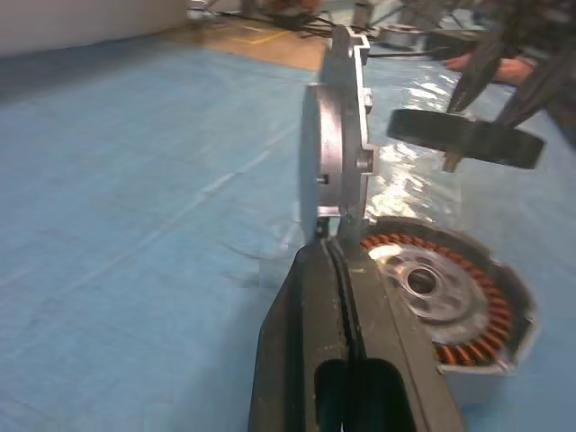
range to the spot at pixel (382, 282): 3.0 inches
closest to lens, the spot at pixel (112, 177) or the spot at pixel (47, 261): The spot at pixel (47, 261)
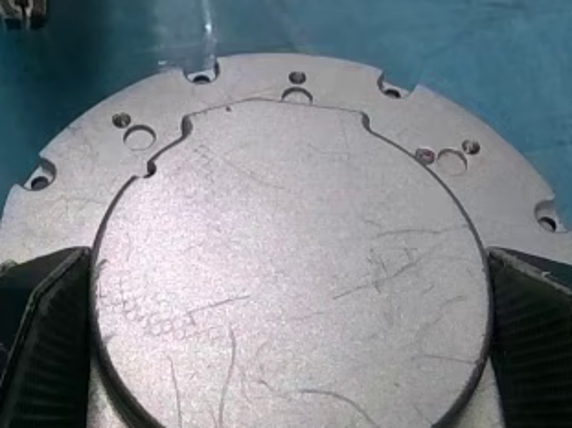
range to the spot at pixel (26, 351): 2.8 inches
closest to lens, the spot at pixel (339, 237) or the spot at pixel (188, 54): The spot at pixel (339, 237)
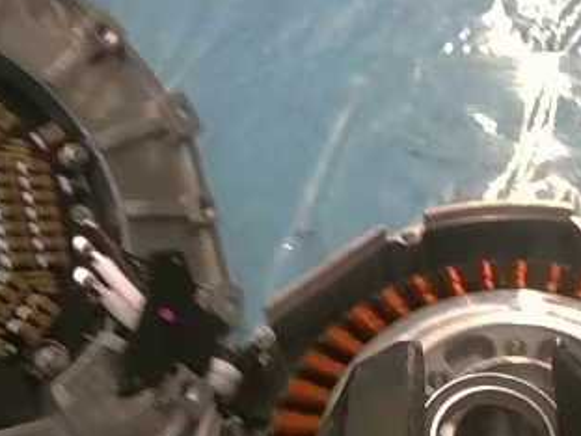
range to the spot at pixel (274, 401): 4.5 inches
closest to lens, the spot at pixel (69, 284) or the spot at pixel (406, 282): The spot at pixel (69, 284)
